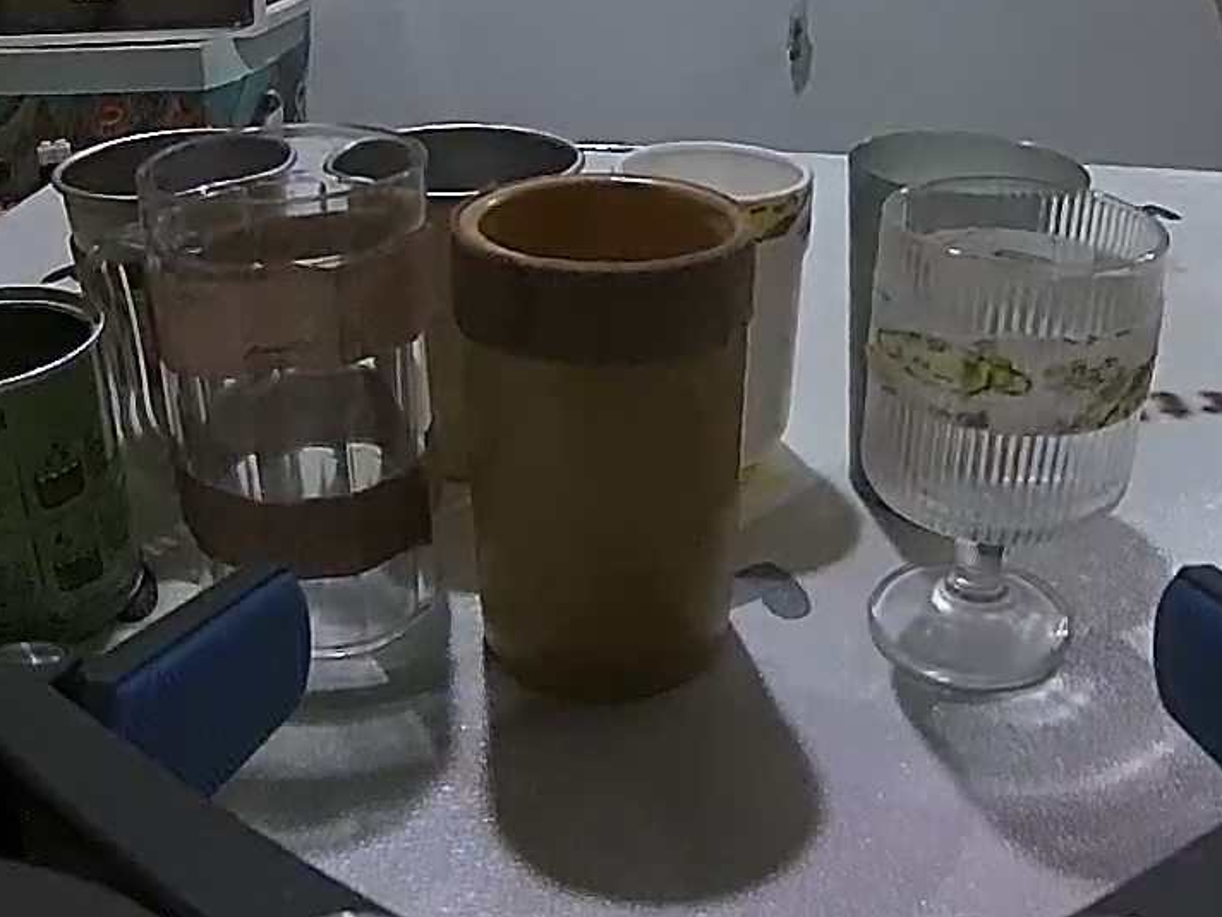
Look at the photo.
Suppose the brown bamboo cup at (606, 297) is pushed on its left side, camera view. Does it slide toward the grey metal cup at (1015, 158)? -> Yes
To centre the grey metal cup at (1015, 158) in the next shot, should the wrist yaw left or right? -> Right
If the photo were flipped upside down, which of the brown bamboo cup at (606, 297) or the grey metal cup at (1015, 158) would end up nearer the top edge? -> The brown bamboo cup
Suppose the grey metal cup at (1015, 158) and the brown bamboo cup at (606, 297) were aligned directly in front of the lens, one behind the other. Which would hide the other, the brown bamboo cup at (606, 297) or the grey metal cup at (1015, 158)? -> The brown bamboo cup
